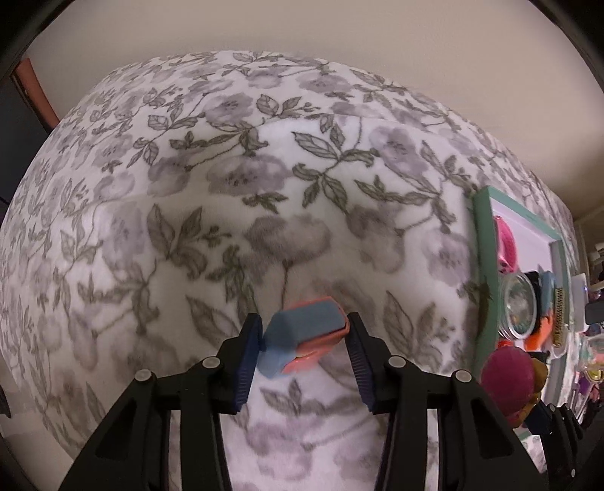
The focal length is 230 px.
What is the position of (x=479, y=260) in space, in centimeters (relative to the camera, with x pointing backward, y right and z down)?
(-19.5, 19.0, 0.1)

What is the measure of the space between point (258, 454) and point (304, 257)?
16.8 centimetres

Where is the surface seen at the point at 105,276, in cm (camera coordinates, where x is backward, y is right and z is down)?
(-16.2, -18.6, 1.6)

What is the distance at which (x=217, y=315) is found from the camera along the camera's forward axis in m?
0.164

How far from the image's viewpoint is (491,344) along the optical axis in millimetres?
145

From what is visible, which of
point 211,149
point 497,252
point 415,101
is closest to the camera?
point 497,252

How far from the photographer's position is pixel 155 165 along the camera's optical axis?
7.89 inches

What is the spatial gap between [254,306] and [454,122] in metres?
0.391

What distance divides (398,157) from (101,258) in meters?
0.328

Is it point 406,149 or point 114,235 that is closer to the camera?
point 114,235

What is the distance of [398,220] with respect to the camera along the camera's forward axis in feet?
0.656

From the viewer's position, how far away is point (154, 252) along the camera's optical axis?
0.568 feet

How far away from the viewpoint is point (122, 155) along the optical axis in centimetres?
20.4

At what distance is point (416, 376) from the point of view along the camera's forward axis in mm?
67

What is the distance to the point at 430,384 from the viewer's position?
6.7 cm

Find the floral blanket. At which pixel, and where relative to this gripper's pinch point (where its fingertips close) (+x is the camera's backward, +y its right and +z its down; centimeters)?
(227, 189), offset (-6.5, -6.7, -9.8)

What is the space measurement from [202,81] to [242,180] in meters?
0.225
